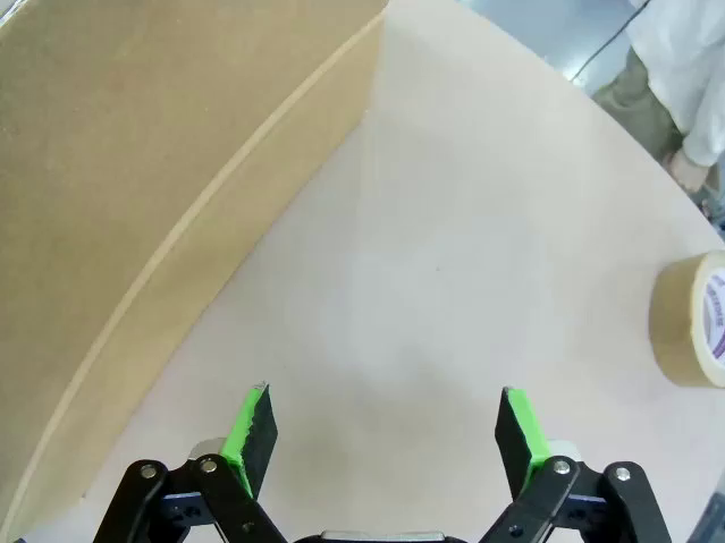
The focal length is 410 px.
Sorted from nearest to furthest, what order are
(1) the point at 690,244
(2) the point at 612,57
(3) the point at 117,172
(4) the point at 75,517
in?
(3) the point at 117,172 < (4) the point at 75,517 < (1) the point at 690,244 < (2) the point at 612,57

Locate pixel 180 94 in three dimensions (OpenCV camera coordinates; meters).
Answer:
(-0.047, -0.046, 0.093)

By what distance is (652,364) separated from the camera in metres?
0.270

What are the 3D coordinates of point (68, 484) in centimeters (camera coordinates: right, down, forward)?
(-17.6, 12.6, 17.6)

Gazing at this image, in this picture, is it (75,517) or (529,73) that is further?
(529,73)

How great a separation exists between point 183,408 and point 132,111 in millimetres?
204

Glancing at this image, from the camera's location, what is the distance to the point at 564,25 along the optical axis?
57.38 inches

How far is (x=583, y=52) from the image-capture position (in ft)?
4.717

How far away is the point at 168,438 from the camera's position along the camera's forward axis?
0.227m

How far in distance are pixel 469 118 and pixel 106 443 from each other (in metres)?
0.338

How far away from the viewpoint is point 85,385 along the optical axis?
0.142m

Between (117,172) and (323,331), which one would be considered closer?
(117,172)

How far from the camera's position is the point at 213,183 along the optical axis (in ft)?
0.482

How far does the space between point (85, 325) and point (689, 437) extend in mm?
434

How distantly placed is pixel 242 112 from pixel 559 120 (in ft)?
0.904

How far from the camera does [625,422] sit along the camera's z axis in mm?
259

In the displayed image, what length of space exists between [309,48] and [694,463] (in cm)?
43.5

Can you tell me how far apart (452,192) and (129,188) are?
219 mm

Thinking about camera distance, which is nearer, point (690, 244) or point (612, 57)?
point (690, 244)

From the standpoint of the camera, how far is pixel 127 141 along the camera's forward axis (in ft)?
0.282

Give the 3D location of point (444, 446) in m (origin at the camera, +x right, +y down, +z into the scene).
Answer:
(0.052, 0.112, 0.244)

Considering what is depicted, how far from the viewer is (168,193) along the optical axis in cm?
12.2

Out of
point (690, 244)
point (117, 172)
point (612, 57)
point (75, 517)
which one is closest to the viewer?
point (117, 172)
